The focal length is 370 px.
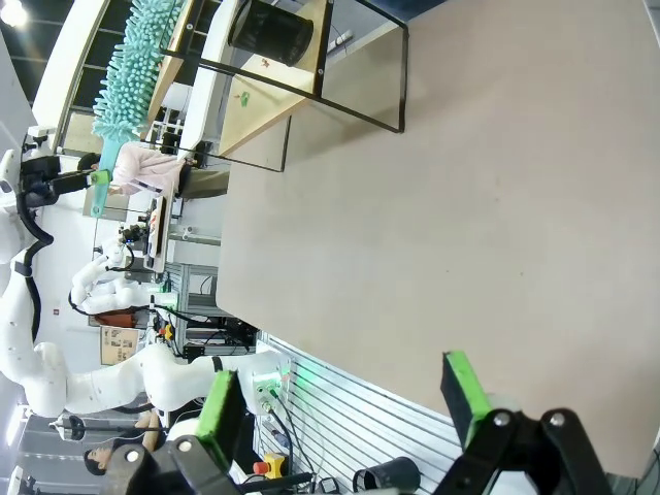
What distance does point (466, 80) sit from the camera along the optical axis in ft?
1.427

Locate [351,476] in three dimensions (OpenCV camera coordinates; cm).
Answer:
(4.7, 51.3, 75.3)

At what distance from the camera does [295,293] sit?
0.750 meters

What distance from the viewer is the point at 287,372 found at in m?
1.003

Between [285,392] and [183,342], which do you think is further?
[183,342]

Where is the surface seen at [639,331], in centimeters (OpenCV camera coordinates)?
(27.4, 6.8, 24.2)

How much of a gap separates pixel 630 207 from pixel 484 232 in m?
0.175

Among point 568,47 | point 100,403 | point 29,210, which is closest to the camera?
point 568,47

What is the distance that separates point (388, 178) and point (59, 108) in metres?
5.716

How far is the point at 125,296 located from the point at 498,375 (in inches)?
92.54

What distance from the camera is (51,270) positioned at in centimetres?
459.4

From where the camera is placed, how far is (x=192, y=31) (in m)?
0.344

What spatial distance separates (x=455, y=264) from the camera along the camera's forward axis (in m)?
0.435

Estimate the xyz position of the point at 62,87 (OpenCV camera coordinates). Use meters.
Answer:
(-3.930, -2.461, 4.023)

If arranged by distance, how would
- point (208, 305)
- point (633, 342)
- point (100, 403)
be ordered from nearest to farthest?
point (633, 342)
point (100, 403)
point (208, 305)

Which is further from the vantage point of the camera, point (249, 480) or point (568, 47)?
point (249, 480)

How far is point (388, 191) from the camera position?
548 mm

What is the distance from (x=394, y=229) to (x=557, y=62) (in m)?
0.320

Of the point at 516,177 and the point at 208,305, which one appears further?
the point at 208,305

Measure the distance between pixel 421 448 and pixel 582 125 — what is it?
57.6 cm

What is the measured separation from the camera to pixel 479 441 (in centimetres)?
8.5

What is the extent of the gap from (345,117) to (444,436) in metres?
0.600

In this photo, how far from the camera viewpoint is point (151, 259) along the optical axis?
2.360 metres
